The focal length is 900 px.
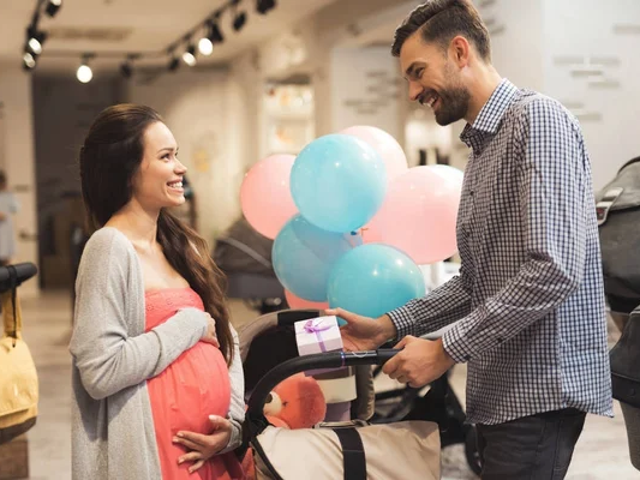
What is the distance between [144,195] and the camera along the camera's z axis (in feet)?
6.66

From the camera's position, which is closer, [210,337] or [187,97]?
[210,337]

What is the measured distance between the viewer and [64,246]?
16.0 meters

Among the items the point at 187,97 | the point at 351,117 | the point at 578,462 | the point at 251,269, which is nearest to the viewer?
the point at 578,462

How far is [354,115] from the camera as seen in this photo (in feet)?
34.5

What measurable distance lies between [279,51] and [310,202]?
9527 millimetres

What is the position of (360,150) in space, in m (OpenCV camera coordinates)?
(0.14, -0.30, 3.07)

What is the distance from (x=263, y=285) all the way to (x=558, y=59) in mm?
2788

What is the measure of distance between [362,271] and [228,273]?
438cm

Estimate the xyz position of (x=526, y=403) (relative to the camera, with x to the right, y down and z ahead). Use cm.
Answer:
(40, 32, 176)

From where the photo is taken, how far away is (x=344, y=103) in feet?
34.4

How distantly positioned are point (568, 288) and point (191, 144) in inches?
539

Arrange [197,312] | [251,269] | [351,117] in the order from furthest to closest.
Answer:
[351,117]
[251,269]
[197,312]

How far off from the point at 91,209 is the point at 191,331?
1.23 ft

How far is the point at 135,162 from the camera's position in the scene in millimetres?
2013

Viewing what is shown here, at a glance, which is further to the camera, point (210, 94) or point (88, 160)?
point (210, 94)

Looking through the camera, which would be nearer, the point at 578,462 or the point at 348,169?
the point at 348,169

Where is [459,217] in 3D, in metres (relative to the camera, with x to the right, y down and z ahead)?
(0.30, -0.05, 1.97)

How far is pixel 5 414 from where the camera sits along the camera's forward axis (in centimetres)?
284

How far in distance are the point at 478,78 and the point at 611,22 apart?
17.0 ft

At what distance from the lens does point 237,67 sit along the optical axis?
14480 millimetres

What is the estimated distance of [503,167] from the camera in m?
1.79

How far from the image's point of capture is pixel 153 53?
1392 cm
